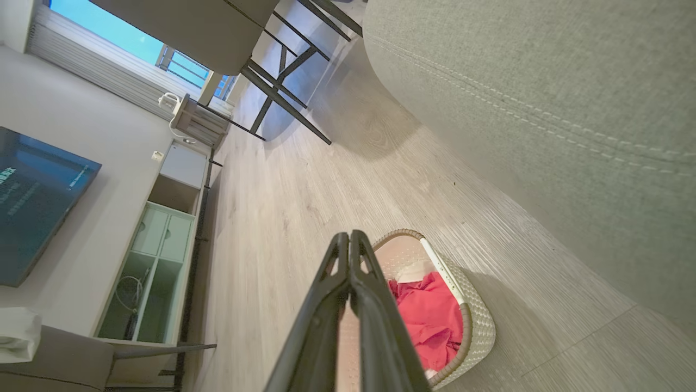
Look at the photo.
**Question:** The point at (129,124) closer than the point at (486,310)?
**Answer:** no

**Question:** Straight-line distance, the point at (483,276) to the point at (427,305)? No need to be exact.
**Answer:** My estimate is 112 millimetres.

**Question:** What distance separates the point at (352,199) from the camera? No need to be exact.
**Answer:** That's 853 millimetres.

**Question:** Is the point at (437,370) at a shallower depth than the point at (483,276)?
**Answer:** yes

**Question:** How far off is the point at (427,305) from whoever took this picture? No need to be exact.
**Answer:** Roughly 455 millimetres from the viewpoint.

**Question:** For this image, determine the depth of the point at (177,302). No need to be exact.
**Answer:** Roughly 1502 millimetres.

